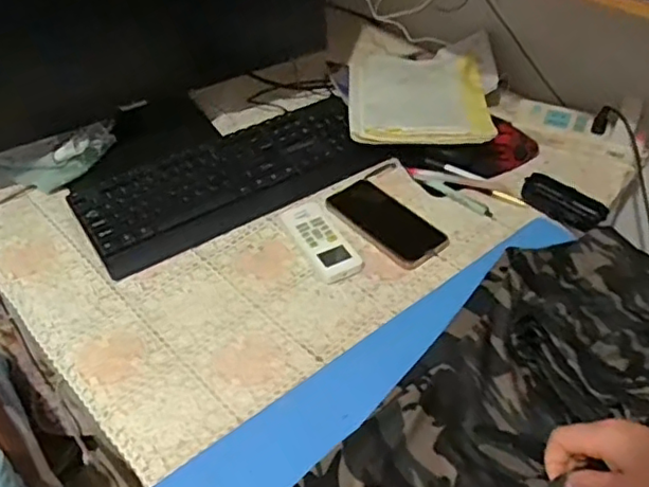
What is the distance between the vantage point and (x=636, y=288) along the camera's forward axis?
0.74 metres

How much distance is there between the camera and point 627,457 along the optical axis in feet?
1.44

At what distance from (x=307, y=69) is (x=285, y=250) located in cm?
41.6

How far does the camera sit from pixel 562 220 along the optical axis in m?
0.88

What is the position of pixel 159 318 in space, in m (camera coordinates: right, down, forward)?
(-0.190, 0.086, 0.747)

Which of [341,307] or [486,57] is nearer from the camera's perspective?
[341,307]

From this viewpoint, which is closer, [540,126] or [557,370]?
[557,370]

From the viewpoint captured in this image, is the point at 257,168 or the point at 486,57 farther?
the point at 486,57

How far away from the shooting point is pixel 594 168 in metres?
0.98

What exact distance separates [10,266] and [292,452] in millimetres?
447

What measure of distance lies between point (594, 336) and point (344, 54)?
0.72 meters

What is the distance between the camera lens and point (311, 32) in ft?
3.27

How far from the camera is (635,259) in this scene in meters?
0.76

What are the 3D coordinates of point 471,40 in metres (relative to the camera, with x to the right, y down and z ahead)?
(0.239, -0.330, 1.056)

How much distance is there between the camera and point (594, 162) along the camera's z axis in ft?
3.22

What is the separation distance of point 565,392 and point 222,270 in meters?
0.41

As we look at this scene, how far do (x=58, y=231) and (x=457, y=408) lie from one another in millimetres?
557

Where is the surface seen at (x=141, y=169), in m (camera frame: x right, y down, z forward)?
(-0.253, -0.102, 0.898)

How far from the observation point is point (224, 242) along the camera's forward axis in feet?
2.77

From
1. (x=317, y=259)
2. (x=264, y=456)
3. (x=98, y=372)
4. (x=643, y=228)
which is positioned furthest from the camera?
(x=643, y=228)

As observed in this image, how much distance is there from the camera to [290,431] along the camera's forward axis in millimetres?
637

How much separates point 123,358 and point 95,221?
0.21 metres

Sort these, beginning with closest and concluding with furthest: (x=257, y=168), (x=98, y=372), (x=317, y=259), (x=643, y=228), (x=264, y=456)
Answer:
(x=264, y=456) < (x=98, y=372) < (x=317, y=259) < (x=257, y=168) < (x=643, y=228)
